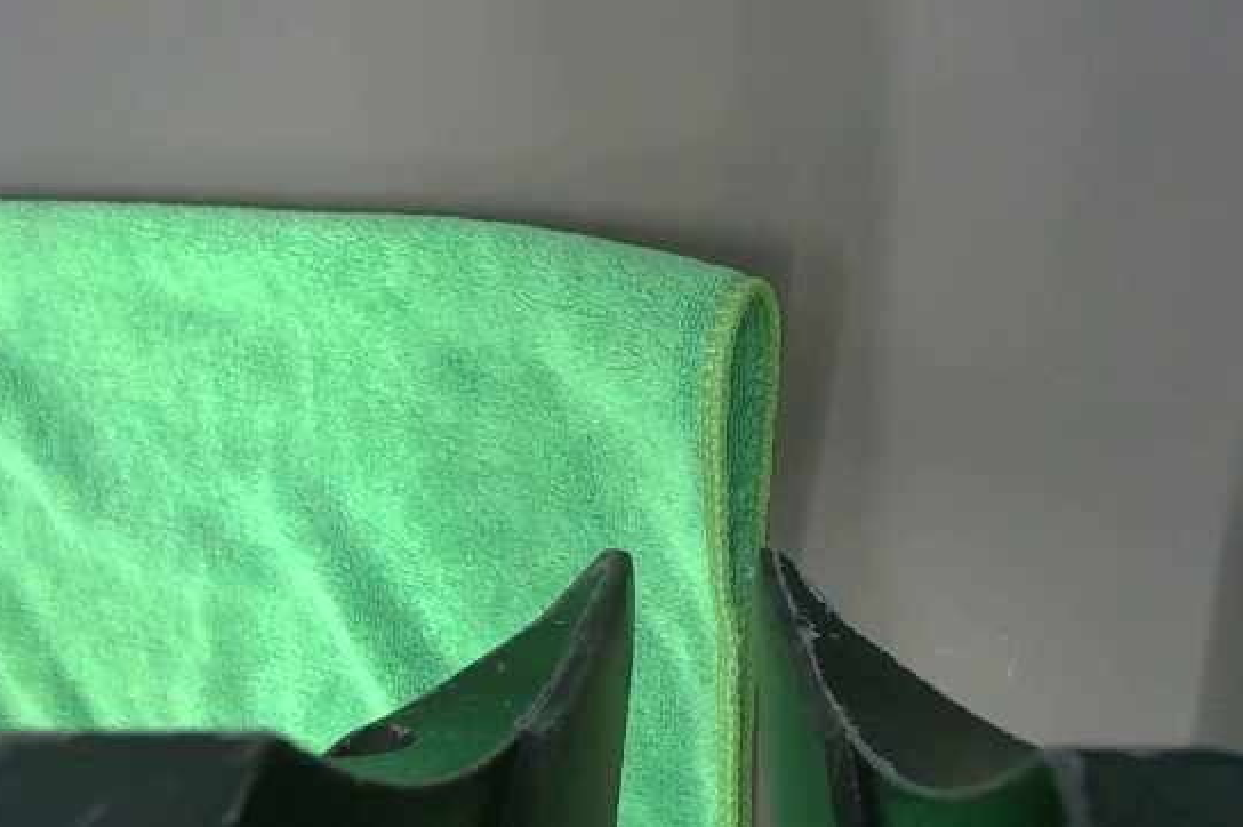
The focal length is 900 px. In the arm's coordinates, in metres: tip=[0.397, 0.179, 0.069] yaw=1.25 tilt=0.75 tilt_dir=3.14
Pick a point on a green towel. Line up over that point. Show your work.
Green towel: pixel (307, 455)
Spot straight below the gripper: (753, 507)
Error right in the image ≈ -0.115 m
Error up in the image ≈ 0.004 m
Image right, in the arm's axes = (cos(yaw), sin(yaw)) = (cos(1.25), sin(1.25)) = (0.315, 0.949)
Image up, in the arm's axes = (-sin(yaw), cos(yaw)) = (-0.949, 0.315)
Move = error right × image right + error up × image up = -0.115 × (0.315, 0.949) + 0.004 × (-0.949, 0.315) = (-0.040, -0.108) m
Target = tip + move = (0.397, 0.179) + (-0.040, -0.108) = (0.357, 0.071) m
Length of the move = √((-0.040)² + (-0.108)²) = 0.115 m
Lined up to begin with (within 0.02 m)? 0.115 ≥ 0.02, so no
